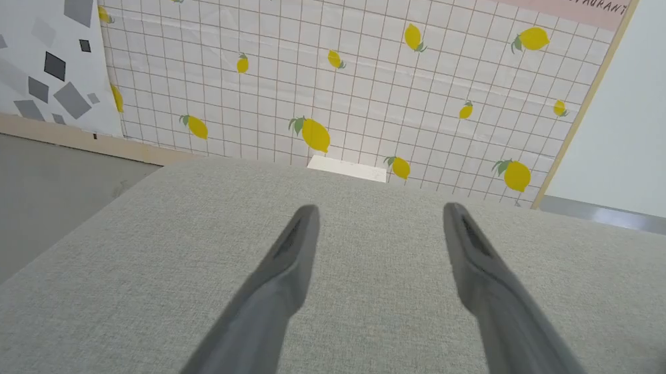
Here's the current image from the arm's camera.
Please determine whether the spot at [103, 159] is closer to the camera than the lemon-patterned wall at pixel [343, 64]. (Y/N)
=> N
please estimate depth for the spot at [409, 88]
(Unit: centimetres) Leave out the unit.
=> 80.5
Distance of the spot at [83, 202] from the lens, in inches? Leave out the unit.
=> 34.8
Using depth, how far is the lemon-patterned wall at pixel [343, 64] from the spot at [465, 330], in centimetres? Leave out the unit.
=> 71.3
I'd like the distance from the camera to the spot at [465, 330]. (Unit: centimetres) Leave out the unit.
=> 22.5
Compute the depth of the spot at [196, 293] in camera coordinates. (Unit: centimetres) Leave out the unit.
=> 24.2
